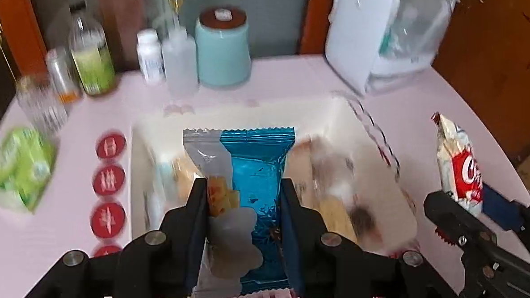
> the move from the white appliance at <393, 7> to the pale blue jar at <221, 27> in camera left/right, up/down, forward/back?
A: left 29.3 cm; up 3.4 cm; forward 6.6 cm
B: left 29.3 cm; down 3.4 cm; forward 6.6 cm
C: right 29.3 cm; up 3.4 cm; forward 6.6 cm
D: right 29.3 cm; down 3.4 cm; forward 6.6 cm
B
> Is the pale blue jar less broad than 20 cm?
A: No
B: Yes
B
